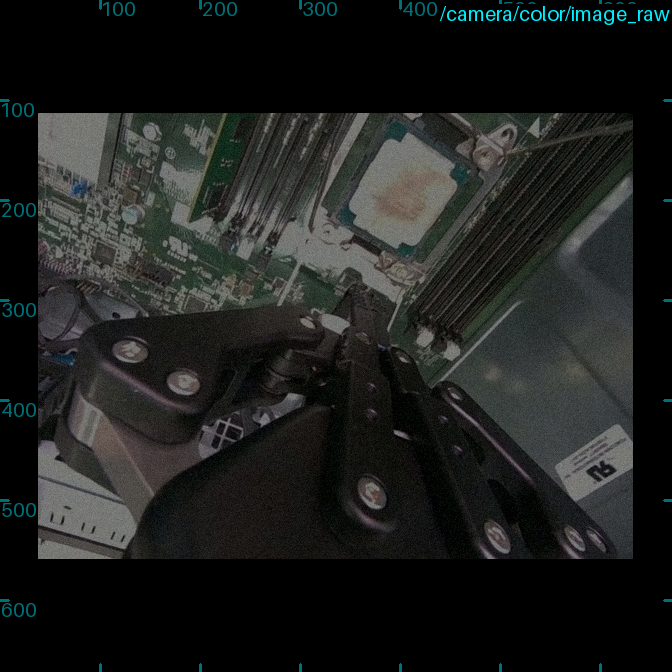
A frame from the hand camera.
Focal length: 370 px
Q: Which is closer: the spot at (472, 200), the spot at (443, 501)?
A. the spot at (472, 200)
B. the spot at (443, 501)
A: B
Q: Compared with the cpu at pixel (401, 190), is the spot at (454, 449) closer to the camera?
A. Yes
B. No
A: A
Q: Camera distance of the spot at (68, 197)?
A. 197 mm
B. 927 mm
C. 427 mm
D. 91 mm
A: A
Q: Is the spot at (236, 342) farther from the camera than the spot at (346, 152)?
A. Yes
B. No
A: B
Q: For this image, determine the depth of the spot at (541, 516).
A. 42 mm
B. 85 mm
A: B
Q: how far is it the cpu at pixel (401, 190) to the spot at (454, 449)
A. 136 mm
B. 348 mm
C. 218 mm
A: A
